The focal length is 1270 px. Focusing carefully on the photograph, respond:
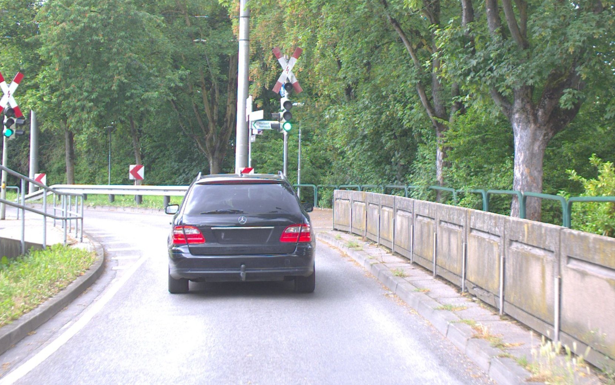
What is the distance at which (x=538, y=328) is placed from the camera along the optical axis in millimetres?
10474

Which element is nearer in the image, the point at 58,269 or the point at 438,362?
the point at 438,362

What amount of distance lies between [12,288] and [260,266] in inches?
106

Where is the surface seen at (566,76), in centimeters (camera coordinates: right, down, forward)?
(484, -215, 2392)

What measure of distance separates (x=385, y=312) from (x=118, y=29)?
3530cm

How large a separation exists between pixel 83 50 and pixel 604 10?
93.9 feet

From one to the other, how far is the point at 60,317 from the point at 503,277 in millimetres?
4398

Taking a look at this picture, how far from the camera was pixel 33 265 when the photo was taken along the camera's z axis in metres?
16.5

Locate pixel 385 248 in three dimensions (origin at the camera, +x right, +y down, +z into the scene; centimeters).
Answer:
(132, 94, 2166)

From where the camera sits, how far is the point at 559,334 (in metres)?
9.69

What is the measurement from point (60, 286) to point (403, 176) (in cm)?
2425

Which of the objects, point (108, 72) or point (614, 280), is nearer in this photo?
point (614, 280)

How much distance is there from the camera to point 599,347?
8.50 m

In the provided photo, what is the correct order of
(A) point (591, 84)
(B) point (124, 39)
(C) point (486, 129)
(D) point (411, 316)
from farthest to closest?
(B) point (124, 39) > (C) point (486, 129) > (A) point (591, 84) > (D) point (411, 316)

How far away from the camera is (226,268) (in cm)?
1417

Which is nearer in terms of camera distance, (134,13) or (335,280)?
(335,280)

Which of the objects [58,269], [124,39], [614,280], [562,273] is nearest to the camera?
[614,280]

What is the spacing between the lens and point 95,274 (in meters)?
16.6

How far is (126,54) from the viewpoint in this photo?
1854 inches

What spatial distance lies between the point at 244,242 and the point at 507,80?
10597 mm

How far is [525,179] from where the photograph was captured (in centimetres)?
2710

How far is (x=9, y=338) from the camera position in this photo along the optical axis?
33.8 ft

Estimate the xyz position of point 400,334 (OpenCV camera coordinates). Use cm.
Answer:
(85, 128, 1166)
